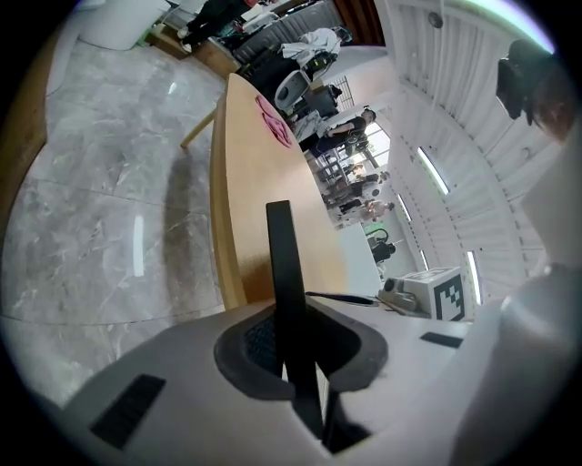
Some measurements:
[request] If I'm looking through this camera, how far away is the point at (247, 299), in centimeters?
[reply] 11.7
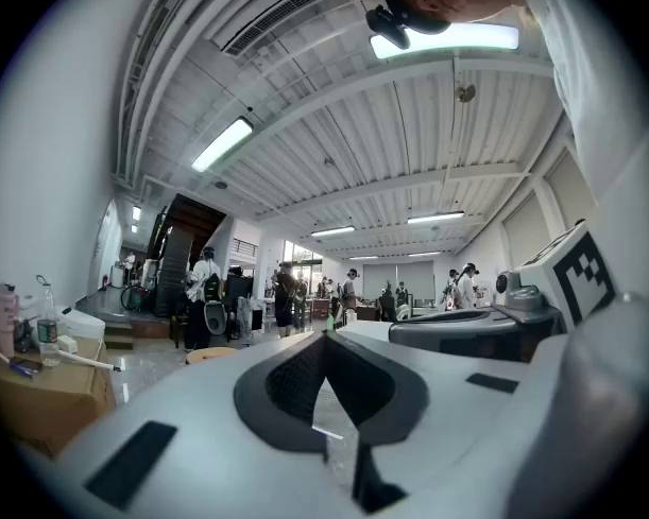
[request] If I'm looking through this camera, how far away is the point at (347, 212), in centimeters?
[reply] 352.2
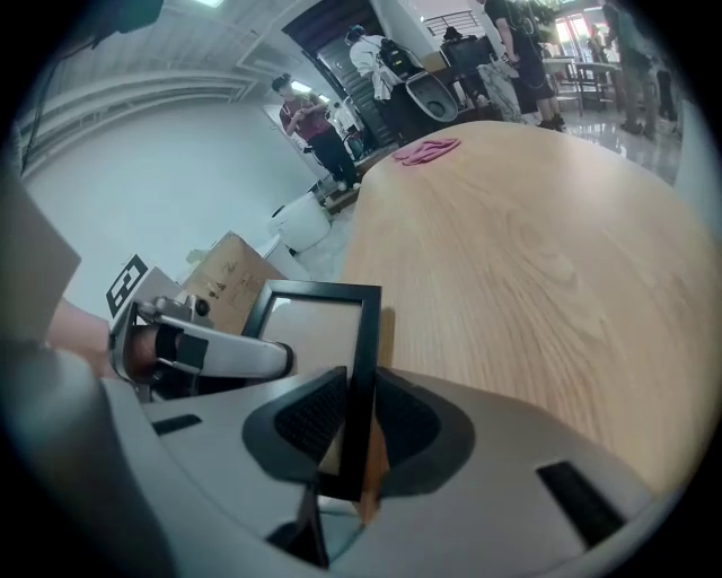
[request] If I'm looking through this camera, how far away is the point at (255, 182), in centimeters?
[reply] 168.6
